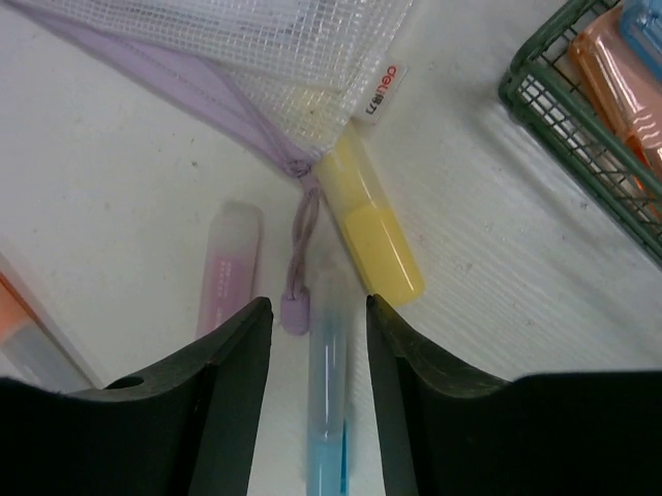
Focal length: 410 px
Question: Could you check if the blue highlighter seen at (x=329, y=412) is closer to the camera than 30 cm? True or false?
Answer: true

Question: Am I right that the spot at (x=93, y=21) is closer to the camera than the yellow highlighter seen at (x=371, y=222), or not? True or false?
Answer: false

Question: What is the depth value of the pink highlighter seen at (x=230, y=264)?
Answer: 19.3 cm

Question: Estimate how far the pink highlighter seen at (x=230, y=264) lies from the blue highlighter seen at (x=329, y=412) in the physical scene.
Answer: 8.2 cm

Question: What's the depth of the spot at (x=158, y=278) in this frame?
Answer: 21.2 cm

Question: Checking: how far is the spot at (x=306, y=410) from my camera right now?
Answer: 20.3 cm

